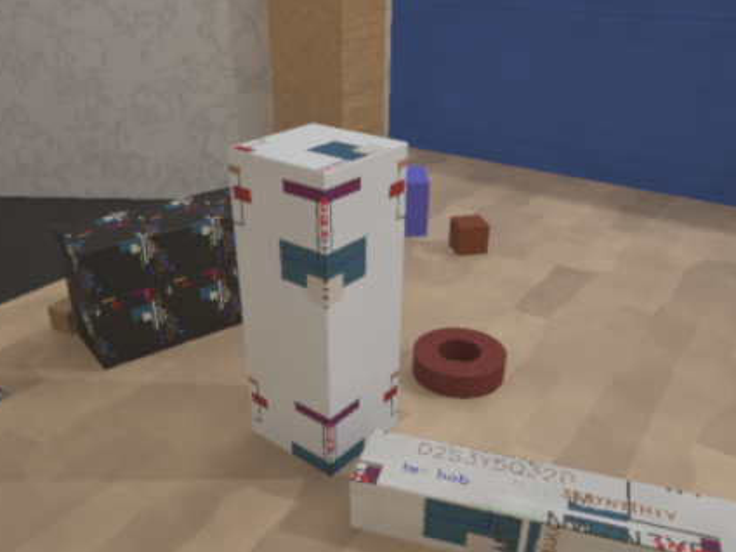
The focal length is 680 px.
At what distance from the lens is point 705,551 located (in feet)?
1.038

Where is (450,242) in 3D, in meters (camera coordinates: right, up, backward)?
(0.086, 0.035, -0.724)

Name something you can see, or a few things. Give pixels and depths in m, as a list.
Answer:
- box [320,285]: 0.353 m
- block [469,235]: 0.696 m

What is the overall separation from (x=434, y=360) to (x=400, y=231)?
0.138 meters

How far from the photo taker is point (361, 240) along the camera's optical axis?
1.192 ft

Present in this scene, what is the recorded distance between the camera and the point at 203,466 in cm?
41.5

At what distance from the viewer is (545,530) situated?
0.333m

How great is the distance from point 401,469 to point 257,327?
11.9 centimetres

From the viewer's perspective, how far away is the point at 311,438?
406mm

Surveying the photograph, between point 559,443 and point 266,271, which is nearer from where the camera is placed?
point 266,271

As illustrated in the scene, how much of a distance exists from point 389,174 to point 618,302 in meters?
0.336

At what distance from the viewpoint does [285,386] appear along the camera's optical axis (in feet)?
1.326

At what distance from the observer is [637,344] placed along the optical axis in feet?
1.812

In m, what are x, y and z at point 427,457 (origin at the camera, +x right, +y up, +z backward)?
(0.033, -0.100, -0.372)

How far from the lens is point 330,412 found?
386mm

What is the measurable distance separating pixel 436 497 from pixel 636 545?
9.6 cm
